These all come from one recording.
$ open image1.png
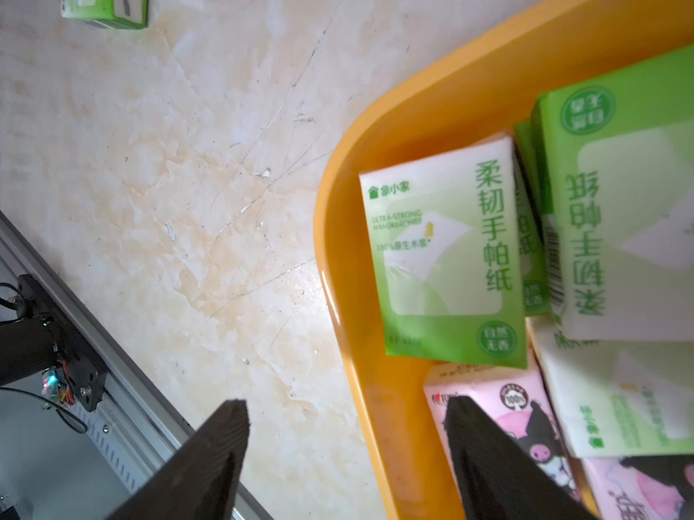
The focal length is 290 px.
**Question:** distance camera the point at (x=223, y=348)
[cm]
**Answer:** 24.9

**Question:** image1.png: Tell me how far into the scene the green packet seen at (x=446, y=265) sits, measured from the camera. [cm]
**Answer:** 10.6

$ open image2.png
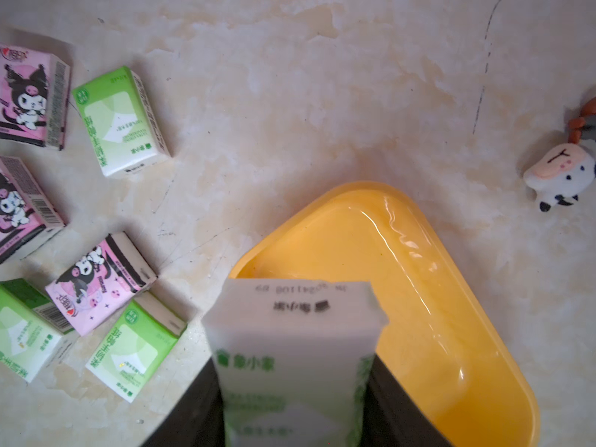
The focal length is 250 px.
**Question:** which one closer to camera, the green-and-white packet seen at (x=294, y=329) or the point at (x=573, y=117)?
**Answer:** green-and-white packet seen at (x=294, y=329)

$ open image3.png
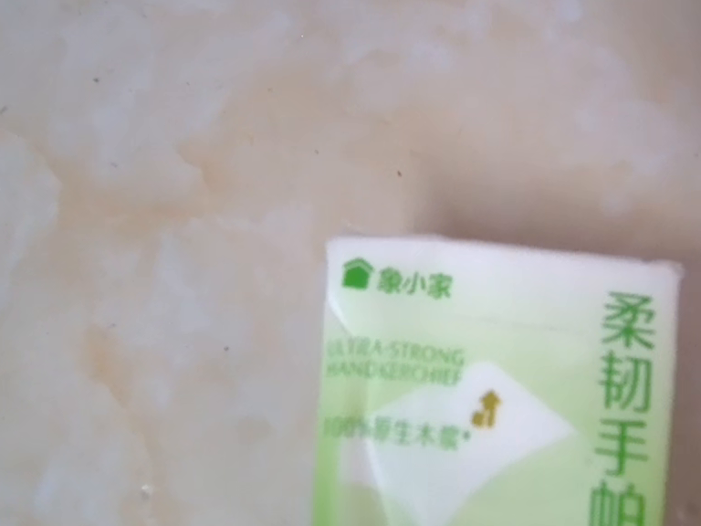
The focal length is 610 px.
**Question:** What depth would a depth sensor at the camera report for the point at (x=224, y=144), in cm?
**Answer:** 13.8

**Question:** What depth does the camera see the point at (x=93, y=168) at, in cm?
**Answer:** 14.3

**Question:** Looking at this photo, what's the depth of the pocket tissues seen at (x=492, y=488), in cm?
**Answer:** 7.2

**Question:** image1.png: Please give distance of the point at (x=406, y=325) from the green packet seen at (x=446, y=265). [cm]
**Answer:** 2.8

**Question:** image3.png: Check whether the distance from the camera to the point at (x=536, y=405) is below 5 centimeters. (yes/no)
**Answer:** No.

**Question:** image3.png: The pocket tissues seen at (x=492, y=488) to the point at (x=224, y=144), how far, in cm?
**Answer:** 9.2

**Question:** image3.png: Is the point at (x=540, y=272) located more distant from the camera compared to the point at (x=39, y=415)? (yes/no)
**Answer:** No.

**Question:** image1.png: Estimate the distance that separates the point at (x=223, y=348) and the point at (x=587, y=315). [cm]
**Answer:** 24.6

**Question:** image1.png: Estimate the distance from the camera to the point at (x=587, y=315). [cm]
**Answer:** 9.3

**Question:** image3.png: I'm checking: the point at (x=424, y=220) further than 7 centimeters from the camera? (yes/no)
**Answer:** Yes.

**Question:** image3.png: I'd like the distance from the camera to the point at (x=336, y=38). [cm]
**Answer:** 14.0

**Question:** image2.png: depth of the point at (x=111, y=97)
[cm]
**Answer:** 20.2

